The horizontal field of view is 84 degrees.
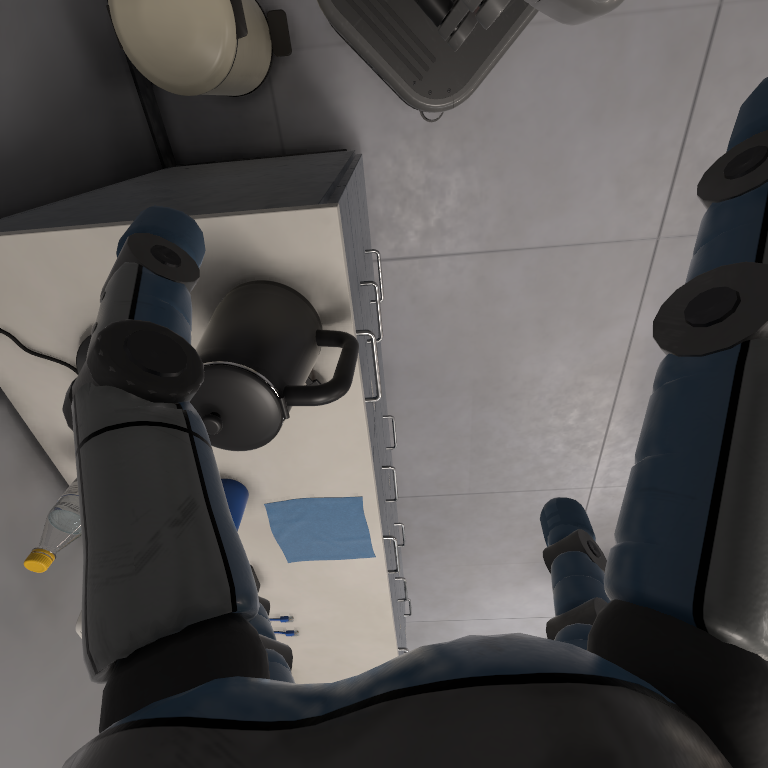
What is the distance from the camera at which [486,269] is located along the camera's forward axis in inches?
59.04

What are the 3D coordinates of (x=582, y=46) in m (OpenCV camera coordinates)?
(0.538, -0.915, 1.157)

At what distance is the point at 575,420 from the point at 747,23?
4.400 ft

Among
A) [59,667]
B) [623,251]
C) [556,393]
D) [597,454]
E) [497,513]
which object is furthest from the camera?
[497,513]

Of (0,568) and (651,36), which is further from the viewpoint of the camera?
(651,36)

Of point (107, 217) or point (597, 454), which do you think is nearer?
point (107, 217)

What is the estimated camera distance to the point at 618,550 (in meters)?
0.05

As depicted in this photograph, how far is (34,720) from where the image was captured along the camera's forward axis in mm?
737

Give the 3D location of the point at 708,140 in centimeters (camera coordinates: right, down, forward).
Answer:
(97.0, -72.8, 127.7)

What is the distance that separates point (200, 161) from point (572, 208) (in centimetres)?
118.7

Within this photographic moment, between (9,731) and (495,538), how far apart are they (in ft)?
6.73

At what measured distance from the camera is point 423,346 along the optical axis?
167.1 centimetres

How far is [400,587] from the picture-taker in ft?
6.24

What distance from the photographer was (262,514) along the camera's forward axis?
0.87 metres

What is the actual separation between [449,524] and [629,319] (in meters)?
1.32

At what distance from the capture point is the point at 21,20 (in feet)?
2.63

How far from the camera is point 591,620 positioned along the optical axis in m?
0.10

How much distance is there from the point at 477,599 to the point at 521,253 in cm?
214.7

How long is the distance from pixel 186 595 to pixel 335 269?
0.57 meters

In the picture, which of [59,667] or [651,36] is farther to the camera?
[651,36]

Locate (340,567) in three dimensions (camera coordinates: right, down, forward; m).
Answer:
(-0.099, 0.416, 0.967)

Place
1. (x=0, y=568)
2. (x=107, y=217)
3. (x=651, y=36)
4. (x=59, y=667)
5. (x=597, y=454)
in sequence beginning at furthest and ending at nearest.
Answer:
(x=597, y=454) → (x=651, y=36) → (x=59, y=667) → (x=0, y=568) → (x=107, y=217)

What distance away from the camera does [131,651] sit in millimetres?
40
